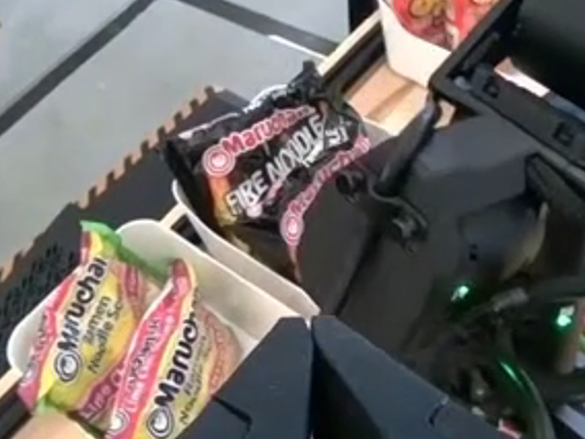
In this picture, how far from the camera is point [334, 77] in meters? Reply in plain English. The image puts point [334, 77] at a depth of 0.65 m.
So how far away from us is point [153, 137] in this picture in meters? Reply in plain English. The depth of point [153, 137] is 1.81 m.
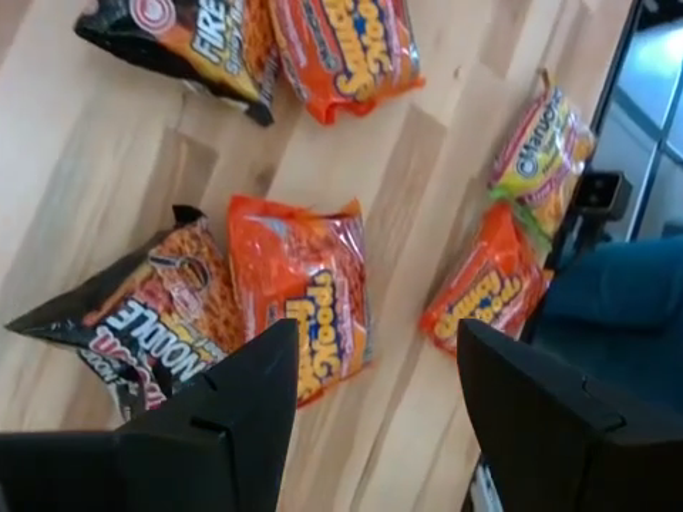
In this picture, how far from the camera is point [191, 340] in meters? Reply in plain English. The image puts point [191, 340] at a depth of 0.28 m.
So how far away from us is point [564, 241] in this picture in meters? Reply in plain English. The depth of point [564, 241] is 0.51 m.
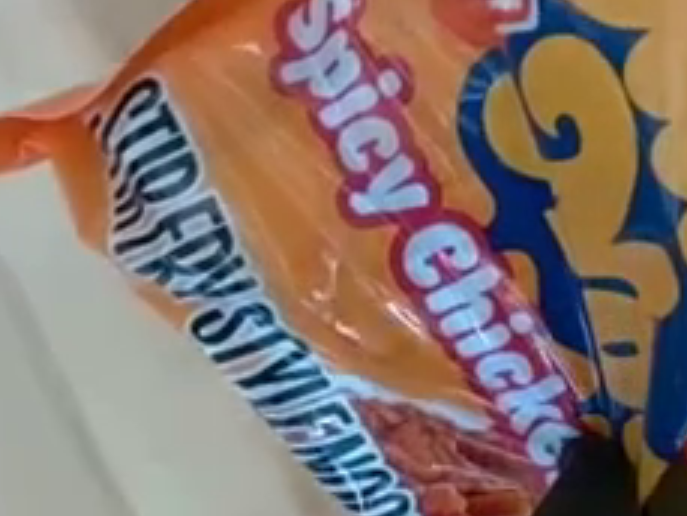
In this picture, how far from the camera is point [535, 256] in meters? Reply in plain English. The image puts point [535, 256] at a depth of 0.10 m.
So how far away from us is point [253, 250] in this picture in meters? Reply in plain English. The depth of point [253, 250] is 0.11 m.
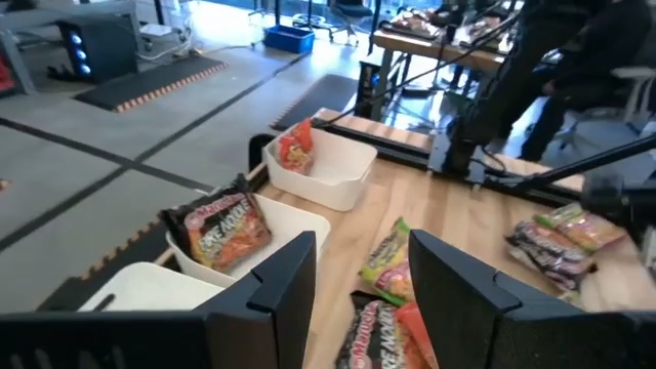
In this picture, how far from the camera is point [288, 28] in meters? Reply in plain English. The image puts point [288, 28] at a depth of 4.82 m.
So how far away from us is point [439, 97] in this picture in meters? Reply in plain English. The depth of point [439, 97] is 3.14 m.
